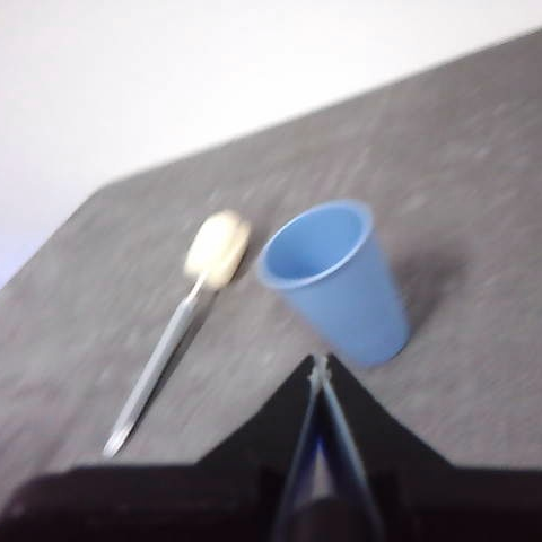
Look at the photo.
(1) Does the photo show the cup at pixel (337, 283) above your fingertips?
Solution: Yes
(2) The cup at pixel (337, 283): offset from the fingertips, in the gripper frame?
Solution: Right: 11 mm / down: 49 mm / forward: 173 mm
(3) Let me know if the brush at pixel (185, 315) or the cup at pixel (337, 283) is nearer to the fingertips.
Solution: The cup
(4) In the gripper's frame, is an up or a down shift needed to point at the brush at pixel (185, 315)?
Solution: Down
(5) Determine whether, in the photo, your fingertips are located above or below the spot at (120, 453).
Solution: Above
